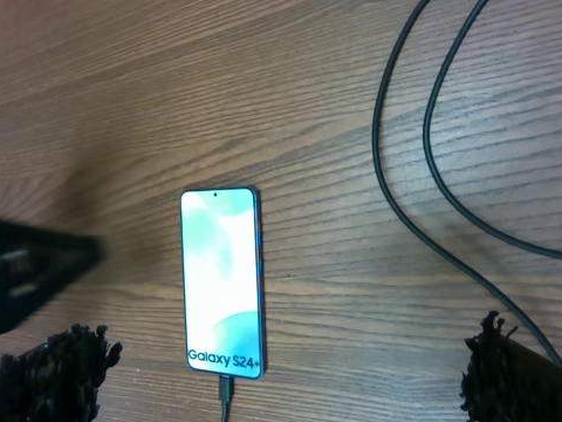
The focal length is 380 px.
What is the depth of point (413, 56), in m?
0.270
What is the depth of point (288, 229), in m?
0.308
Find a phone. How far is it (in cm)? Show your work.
Position in the image: (219, 211)
Edges: (219, 189), (226, 374)
Size in the image = sqrt((226 - 219)**2 + (374 - 189)**2) = 185 px
True size ~ 15.7 cm
Depth = focal length * true size / size in the image = 380 * 15.7 / 185 = 32.2 cm
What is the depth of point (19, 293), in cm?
22.3
